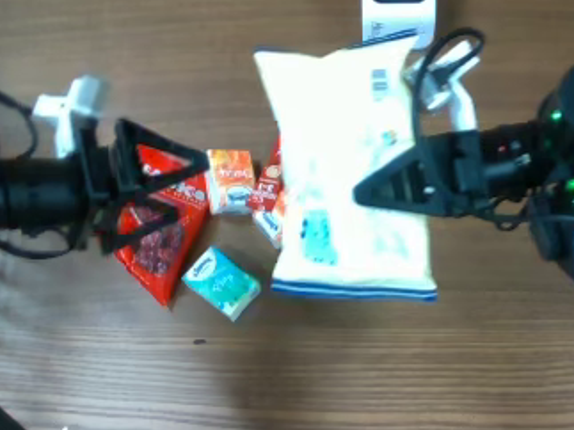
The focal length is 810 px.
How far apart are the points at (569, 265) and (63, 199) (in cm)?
41.1
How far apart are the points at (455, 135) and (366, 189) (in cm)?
8.7
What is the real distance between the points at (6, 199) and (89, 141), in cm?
7.7
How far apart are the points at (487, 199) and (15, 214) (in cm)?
36.7
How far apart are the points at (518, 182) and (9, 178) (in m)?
0.401
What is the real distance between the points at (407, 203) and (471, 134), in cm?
7.9
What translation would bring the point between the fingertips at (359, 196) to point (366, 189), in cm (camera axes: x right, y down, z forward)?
0.6, -0.5, -0.7
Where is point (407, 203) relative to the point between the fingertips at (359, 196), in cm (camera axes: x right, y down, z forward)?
3.9, 0.7, -0.9
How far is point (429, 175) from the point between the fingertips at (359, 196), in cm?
6.0
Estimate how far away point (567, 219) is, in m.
0.640
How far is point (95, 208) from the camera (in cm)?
63.4
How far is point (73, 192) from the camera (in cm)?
64.3
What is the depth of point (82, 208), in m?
0.650
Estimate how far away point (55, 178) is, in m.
0.638
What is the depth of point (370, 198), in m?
0.670
